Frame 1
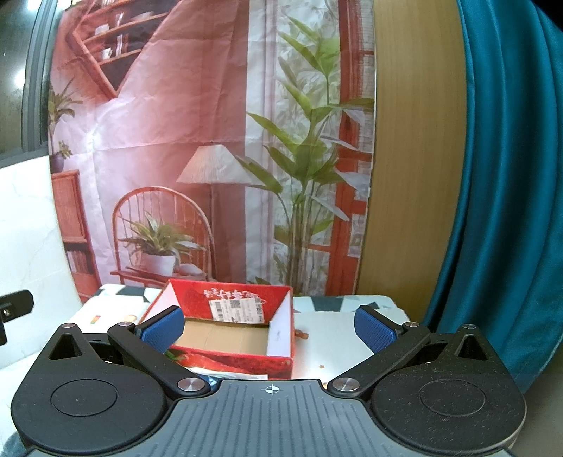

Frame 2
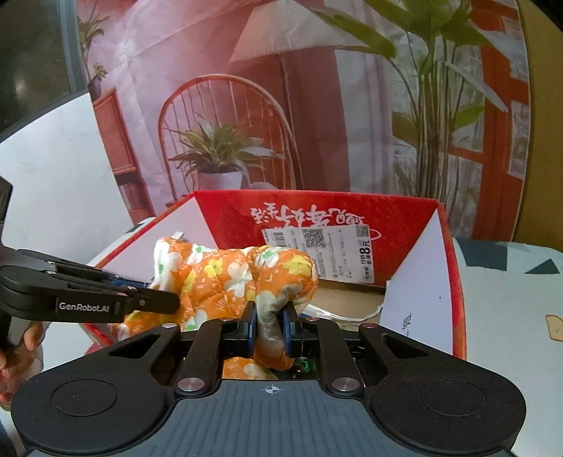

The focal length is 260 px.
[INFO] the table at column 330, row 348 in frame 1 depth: 596 millimeters
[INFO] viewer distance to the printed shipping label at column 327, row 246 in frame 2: 297 millimeters
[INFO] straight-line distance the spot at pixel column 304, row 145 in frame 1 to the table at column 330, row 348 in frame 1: 571 millimeters
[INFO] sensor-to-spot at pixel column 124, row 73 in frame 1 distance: 656 millimeters
